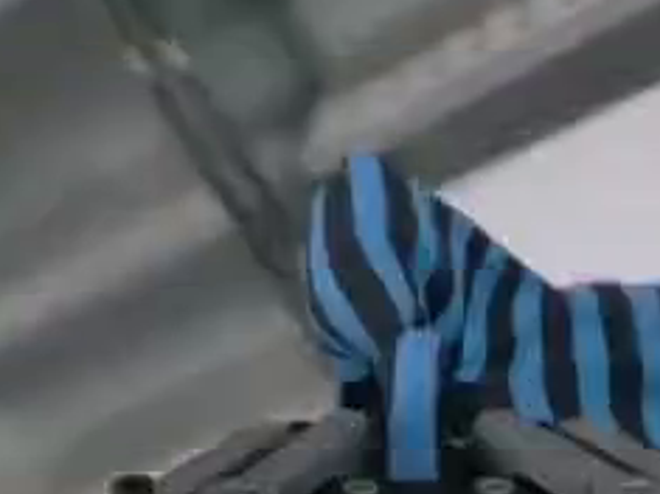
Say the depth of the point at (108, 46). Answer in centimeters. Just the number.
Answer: 140.2
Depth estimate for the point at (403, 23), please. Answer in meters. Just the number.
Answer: 1.309
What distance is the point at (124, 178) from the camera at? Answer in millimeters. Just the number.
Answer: 1433
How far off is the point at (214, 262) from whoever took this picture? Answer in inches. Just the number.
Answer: 58.6
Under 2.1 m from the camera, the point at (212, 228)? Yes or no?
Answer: Yes
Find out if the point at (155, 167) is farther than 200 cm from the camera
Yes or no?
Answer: No
